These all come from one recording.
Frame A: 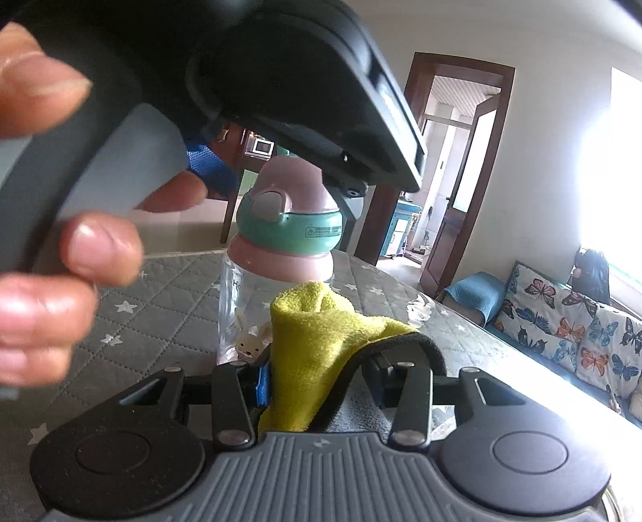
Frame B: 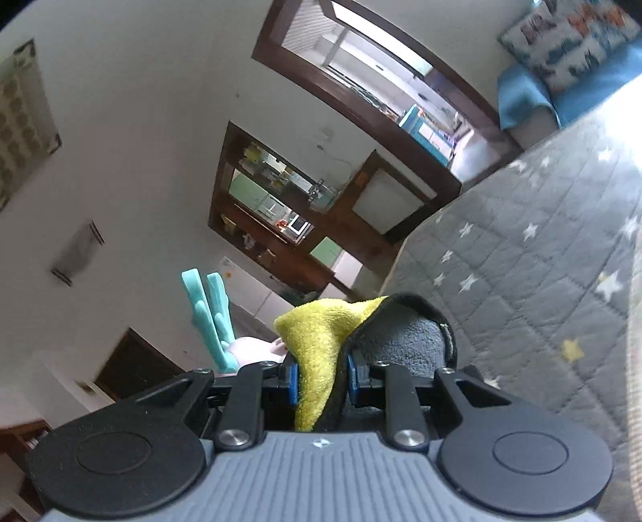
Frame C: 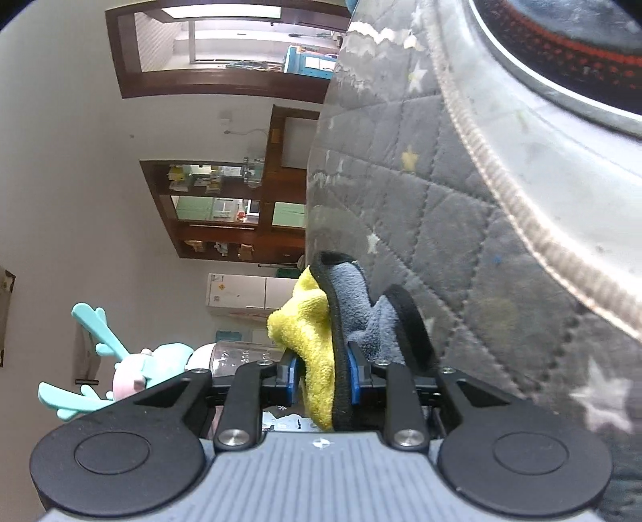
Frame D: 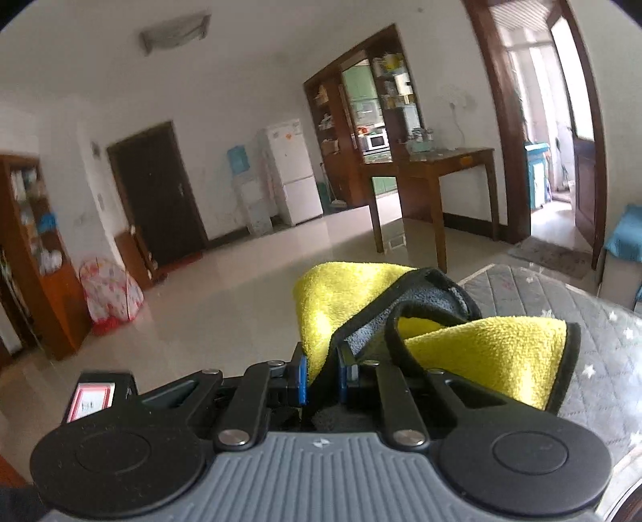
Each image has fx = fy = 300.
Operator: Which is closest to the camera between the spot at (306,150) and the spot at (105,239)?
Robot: The spot at (105,239).
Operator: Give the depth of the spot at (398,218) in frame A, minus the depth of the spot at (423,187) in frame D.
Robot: 0.44 m.
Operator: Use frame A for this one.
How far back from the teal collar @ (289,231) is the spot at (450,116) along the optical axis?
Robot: 3.55 m.
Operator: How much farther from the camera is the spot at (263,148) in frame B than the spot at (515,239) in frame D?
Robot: 0.78 m.
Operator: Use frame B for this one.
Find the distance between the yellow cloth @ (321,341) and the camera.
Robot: 0.12 m.
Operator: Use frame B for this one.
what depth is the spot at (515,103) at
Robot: 0.82 m.
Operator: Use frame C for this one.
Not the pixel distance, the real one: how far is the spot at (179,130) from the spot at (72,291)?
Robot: 1.89 m.
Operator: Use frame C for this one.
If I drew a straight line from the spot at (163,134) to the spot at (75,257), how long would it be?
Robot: 1.49 m.
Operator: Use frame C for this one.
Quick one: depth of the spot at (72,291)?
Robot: 2.22 m.
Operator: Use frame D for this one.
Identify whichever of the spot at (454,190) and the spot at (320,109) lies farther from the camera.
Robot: The spot at (320,109).
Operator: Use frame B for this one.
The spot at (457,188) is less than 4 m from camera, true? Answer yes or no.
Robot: Yes.
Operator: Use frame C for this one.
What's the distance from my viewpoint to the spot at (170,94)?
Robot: 1.89 m.
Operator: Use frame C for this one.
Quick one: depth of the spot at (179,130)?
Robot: 2.29 m.
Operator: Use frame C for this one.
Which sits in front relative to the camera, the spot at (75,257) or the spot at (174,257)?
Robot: The spot at (75,257).
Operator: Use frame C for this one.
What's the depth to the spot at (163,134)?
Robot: 2.30 m.
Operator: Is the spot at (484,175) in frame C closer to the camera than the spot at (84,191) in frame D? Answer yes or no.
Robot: Yes.
